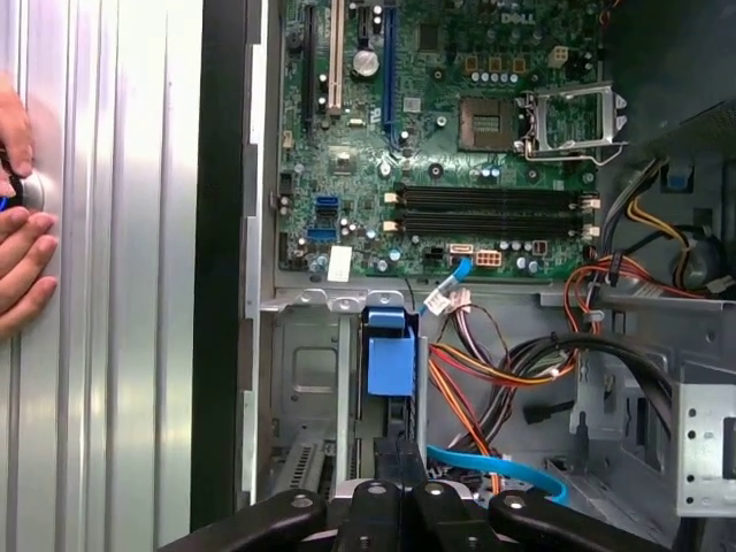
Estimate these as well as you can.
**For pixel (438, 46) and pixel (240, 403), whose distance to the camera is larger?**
pixel (438, 46)

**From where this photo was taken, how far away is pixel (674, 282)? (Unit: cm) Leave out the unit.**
33.8

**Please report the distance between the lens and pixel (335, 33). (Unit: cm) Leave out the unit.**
34.1

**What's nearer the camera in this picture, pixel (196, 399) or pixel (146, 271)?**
pixel (196, 399)

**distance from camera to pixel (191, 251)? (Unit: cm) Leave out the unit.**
36.9

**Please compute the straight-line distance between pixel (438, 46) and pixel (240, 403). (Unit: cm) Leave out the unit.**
30.2

